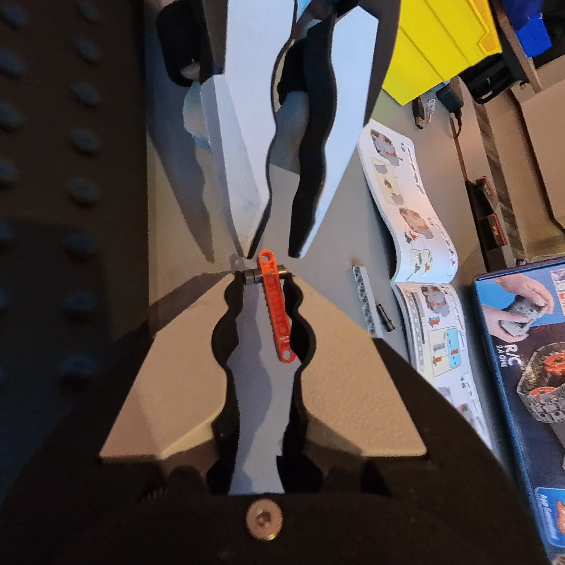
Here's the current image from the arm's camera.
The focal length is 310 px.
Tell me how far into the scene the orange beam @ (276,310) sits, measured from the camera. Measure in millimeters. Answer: about 143 mm
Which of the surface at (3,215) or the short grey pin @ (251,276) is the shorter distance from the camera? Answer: the surface at (3,215)
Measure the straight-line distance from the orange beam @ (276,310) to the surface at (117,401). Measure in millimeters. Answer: about 82 mm
